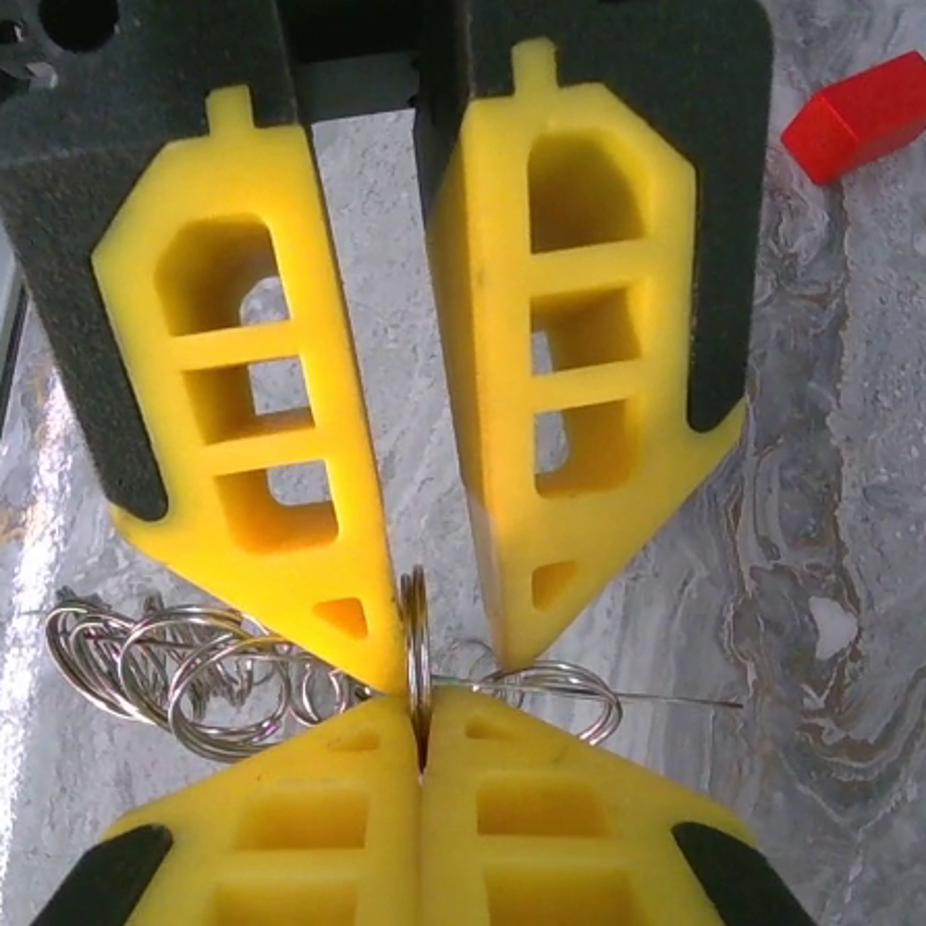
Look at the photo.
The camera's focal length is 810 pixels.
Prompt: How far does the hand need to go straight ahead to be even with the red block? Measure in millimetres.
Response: 287

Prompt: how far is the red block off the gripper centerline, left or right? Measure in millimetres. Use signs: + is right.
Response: 193

